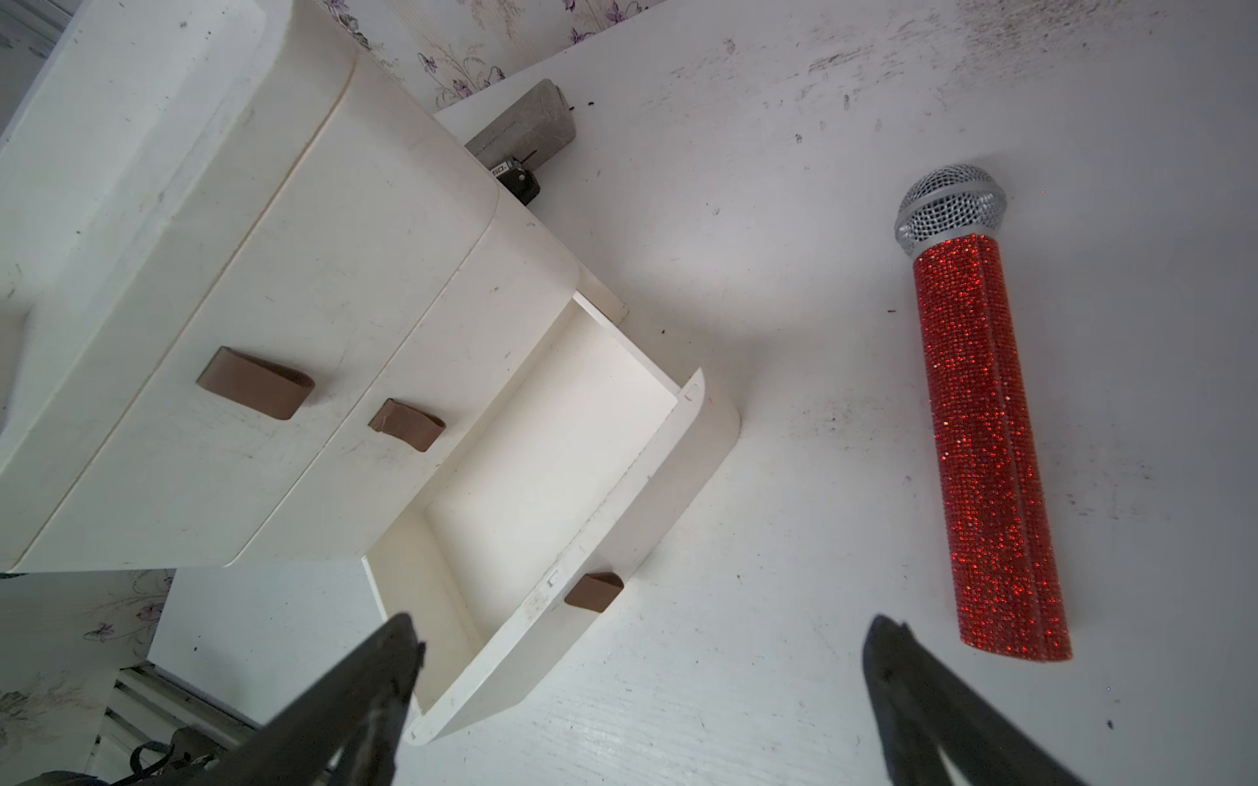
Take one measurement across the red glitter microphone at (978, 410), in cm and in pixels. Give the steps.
Physical span ≈ 22.4 cm
Edge pixels: (943, 167), (1014, 658)
Apparent span = √((1014 - 943)² + (658 - 167)²) = 496 px
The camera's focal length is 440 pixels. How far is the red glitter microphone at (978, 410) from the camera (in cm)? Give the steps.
Depth = focal length × physical span / apparent span = 440 × 22.4 / 496 = 19.9 cm
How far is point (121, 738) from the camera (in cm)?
53.5
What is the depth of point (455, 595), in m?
0.350
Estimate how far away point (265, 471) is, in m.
0.232
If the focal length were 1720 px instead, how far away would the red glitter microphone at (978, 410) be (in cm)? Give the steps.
Depth = focal length × physical span / apparent span = 1720 × 22.4 / 496 = 77.7 cm
